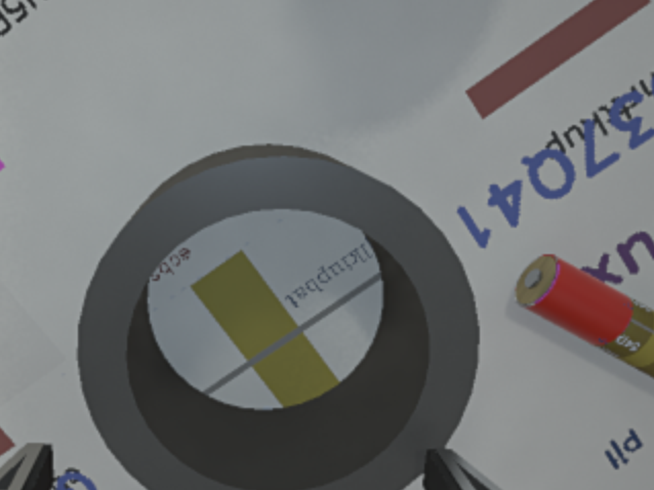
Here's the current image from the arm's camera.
**For the log: distance between the battery at pixel (622, 327) and the point at (312, 208)? Answer in millimetres. Reply in plain English.**
A straight line from the battery at pixel (622, 327) to the point at (312, 208) would be 109 mm long.

**I'm trying to figure out if the point at (99, 363) or the battery at pixel (622, 327) is closer to the camera. Which? Reply in plain English.**
For the point at (99, 363) versus the battery at pixel (622, 327), closer to the camera is the point at (99, 363).

**Can you tell me which is farther away, the point at (185, 433) or the point at (185, 230)? Reply in plain English.**
Of the point at (185, 433) and the point at (185, 230), the camera is farther from the point at (185, 433).

**Estimate how far the point at (185, 433) lies from the point at (304, 368) in the physical scene. Answer in millimetres. Reply in plain English.**
Measured point to point, the point at (304, 368) and the point at (185, 433) are 50 mm apart.

**Which has the larger depth value, the point at (312, 208) or the point at (292, 230)? Reply in plain English.**
Looking at the point at (312, 208) and the point at (292, 230), the one further back is the point at (292, 230).

**In terms of distance from the camera, does the point at (304, 368) exceed the point at (433, 445)?**
Yes.

**what's the real distance the point at (185, 230) to the point at (99, 363)
Answer in millimetres. Reply in plain English.**
The estimated distance from the point at (99, 363) to the point at (185, 230) is 41 mm.

**how far is it the point at (292, 230) to the point at (433, 445)
Answer in millimetres. Reply in plain English.**
Measured in 3D, the distance from the point at (292, 230) to the point at (433, 445) is 75 mm.

